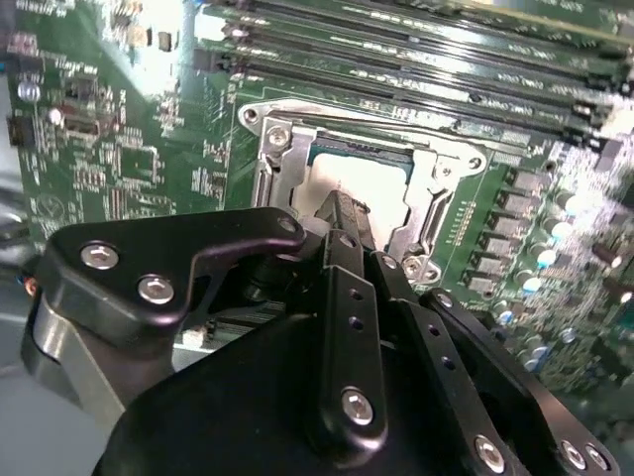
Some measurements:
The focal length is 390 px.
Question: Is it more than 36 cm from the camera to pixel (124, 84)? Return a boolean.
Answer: false

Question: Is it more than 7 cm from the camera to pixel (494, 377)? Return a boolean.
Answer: true

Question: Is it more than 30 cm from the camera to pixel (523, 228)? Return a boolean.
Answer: false

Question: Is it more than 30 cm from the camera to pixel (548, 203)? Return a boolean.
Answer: false

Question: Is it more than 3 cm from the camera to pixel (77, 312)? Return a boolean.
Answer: true

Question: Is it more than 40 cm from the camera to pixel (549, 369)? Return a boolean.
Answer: false

